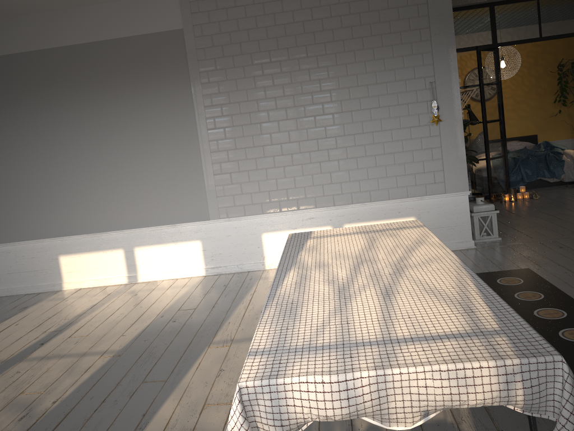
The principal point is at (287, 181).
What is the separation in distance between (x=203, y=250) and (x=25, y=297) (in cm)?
203

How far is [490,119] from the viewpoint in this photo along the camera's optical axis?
741cm

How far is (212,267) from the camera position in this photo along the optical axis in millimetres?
5386

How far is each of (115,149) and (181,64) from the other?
3.83 ft

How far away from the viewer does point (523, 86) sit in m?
10.1

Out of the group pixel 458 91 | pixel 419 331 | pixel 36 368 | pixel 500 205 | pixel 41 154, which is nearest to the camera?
pixel 419 331

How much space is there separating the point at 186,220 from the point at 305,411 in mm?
4274

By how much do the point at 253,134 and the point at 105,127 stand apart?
5.28ft

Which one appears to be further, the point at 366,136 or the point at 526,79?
the point at 526,79

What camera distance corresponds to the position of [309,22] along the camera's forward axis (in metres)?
5.03

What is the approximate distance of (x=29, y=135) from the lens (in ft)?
17.8

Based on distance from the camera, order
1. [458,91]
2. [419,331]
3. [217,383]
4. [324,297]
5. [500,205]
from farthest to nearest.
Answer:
[500,205], [458,91], [217,383], [324,297], [419,331]

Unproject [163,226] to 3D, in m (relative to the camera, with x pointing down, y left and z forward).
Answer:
(0.49, 1.34, 5.37)

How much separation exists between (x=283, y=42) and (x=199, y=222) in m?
2.08

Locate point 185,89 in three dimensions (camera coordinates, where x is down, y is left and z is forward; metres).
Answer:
(-0.97, 1.07, 5.23)

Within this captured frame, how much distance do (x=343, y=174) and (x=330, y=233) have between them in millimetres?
2261

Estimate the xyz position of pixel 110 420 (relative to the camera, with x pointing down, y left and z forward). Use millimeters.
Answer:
(1284, 951, 2667)

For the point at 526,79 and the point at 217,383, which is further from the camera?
the point at 526,79

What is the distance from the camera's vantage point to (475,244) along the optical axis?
5241 mm

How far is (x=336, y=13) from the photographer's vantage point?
4998 millimetres

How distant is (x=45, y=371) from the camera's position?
3.41m

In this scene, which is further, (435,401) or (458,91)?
(458,91)

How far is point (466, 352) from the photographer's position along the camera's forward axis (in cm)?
128
